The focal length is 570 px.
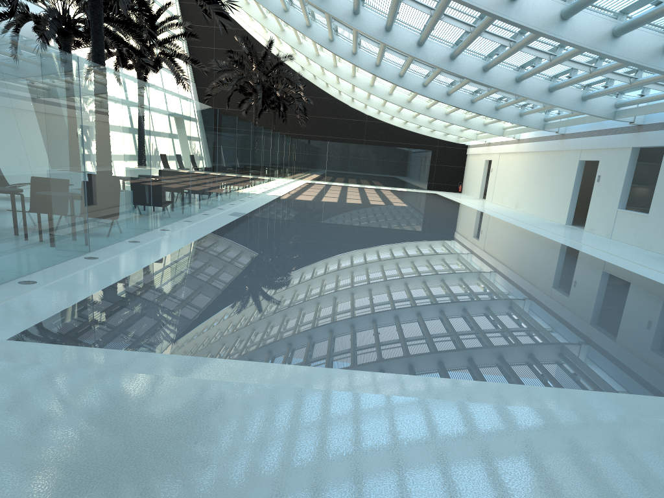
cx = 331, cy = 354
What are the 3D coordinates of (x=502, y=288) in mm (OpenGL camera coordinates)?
(2623, 1017, -8713)

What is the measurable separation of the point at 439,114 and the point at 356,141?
43.6 feet

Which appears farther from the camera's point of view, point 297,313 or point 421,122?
point 421,122

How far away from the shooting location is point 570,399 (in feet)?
14.9

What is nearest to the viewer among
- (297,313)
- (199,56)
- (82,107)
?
(297,313)

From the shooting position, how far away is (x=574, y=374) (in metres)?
5.15

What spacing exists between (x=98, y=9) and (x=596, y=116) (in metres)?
13.0

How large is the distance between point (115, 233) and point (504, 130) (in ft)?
76.0

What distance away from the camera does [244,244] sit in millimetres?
10759

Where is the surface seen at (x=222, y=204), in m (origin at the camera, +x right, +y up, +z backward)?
(-3.35, 4.58, -17.31)

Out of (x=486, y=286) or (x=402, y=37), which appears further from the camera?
(x=402, y=37)

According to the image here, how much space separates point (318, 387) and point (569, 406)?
194 centimetres

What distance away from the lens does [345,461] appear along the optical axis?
325 centimetres

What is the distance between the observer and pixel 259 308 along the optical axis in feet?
21.0

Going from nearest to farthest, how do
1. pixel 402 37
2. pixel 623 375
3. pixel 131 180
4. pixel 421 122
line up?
pixel 623 375, pixel 131 180, pixel 402 37, pixel 421 122

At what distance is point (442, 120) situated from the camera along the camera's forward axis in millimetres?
27137

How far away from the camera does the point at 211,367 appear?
14.9ft

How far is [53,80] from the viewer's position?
23.2 ft

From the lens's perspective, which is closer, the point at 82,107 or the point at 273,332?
the point at 273,332

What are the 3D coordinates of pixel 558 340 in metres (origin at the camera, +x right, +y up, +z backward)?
(2.48, 0.15, -6.19)

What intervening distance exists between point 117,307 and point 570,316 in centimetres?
551

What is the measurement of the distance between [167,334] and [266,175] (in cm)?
2210

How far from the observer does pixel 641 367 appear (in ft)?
18.0
